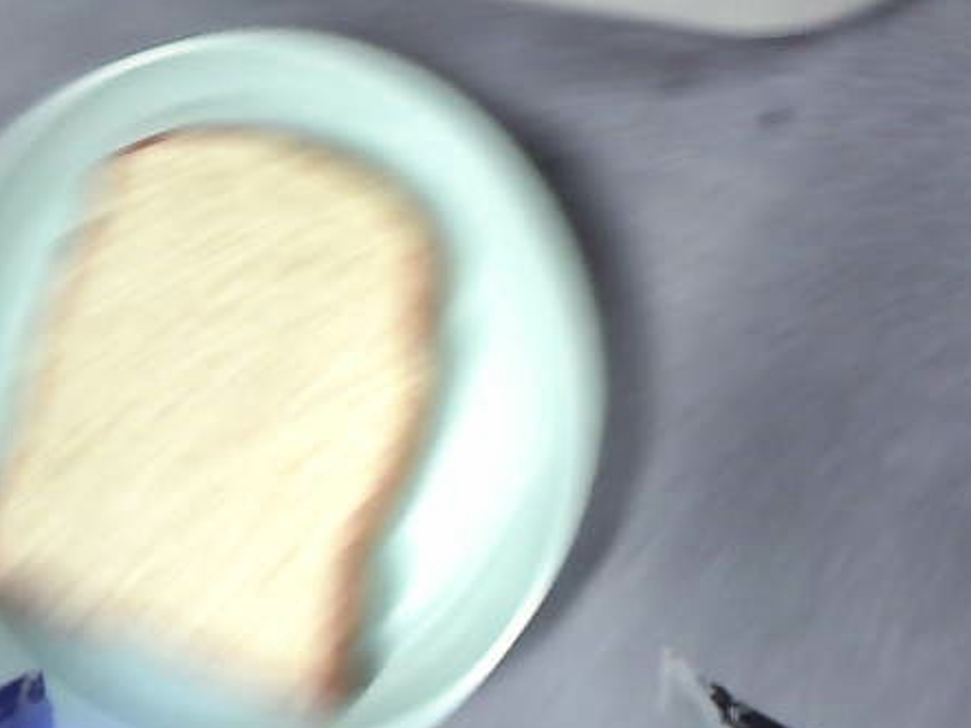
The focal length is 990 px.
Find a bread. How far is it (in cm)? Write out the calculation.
Position in the image: (194, 493)
Edge pixels: (151, 635), (321, 147)
Span in the image = sqrt((321 - 151)^2 + (635 - 147)^2) = 517 px
Real span: about 14.0 cm
Distance = focal length * real span / span in the image = 990 * 14.0 / 517 = 26.8 cm
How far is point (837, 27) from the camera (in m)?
0.235
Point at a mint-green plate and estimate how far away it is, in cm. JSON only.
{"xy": [472, 548], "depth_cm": 26.0}
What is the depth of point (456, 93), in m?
0.266
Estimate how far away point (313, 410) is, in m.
0.258
